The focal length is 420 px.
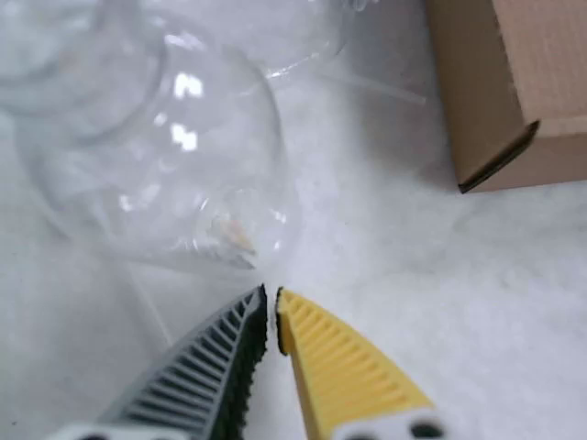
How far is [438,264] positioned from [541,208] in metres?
0.043

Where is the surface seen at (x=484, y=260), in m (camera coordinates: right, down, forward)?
(0.072, 0.016, 0.150)

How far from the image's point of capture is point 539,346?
14.5 centimetres

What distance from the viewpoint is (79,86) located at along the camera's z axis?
0.508 ft

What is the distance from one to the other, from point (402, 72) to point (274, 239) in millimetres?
81

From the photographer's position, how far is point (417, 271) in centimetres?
15.1

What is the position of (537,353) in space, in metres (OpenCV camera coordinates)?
(0.088, 0.047, 0.145)

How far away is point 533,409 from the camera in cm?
14.3

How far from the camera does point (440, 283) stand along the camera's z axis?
15.0 cm

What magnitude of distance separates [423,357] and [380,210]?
0.178 ft

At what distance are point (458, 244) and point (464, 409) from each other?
0.057 metres

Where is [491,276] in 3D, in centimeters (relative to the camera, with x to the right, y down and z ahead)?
(7.3, 2.1, 15.0)

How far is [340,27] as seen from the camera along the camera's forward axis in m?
0.160

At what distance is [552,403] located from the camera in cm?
14.3

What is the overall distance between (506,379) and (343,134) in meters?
0.104

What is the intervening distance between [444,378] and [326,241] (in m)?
0.062

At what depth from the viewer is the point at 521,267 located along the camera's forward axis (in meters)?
0.150

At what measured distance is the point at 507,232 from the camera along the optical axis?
0.152 metres
